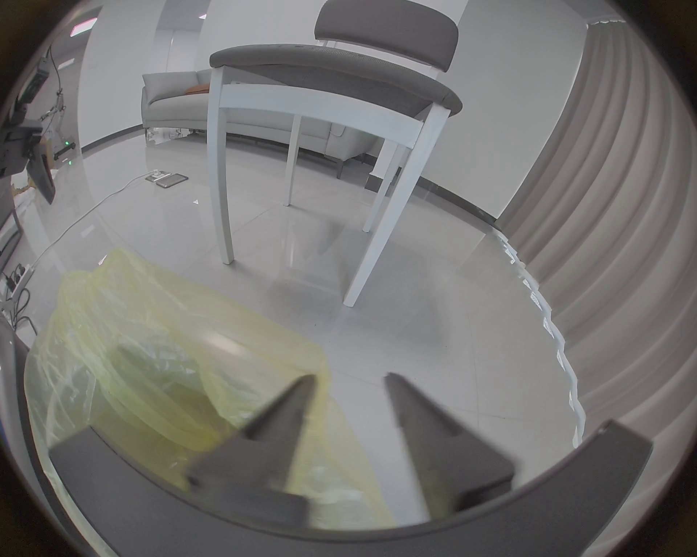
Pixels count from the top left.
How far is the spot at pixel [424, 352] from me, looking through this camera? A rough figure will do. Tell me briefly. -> About 42 cm from the camera.
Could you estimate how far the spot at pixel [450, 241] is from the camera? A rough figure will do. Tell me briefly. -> About 93 cm from the camera.
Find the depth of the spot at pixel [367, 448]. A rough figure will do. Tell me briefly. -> Roughly 25 cm.
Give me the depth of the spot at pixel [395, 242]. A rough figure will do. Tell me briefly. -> Roughly 74 cm from the viewpoint.
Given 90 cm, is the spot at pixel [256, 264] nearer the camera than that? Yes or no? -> yes
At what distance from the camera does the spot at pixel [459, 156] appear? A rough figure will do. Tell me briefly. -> Estimated at 130 cm.
